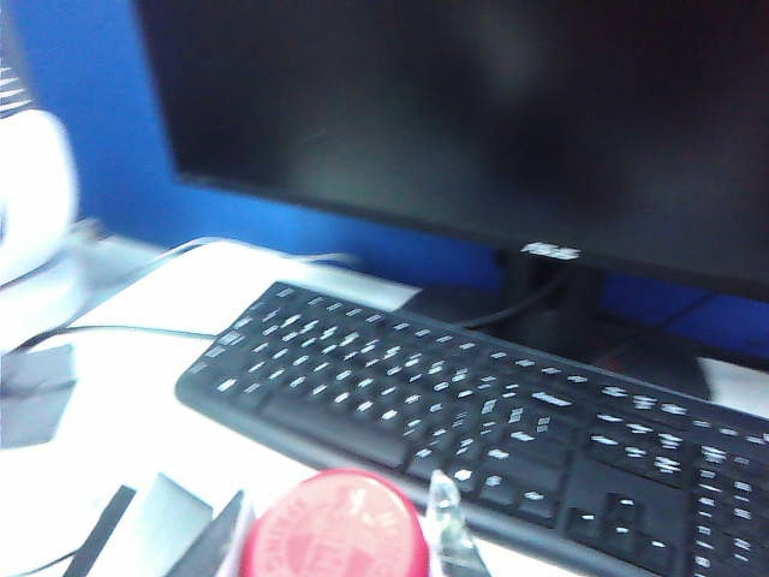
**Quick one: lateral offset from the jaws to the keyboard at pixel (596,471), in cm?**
13.4 cm right

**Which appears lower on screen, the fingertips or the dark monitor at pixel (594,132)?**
the fingertips

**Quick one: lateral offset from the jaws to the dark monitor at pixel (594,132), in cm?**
11.6 cm right

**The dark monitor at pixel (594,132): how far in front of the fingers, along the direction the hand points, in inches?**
roughly 9.6 in

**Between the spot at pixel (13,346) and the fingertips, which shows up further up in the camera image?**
the spot at pixel (13,346)

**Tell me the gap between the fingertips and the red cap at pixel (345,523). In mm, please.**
roughly 6 mm

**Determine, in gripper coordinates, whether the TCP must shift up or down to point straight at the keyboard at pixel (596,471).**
down

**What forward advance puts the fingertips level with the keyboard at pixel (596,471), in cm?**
roughly 17.4 cm

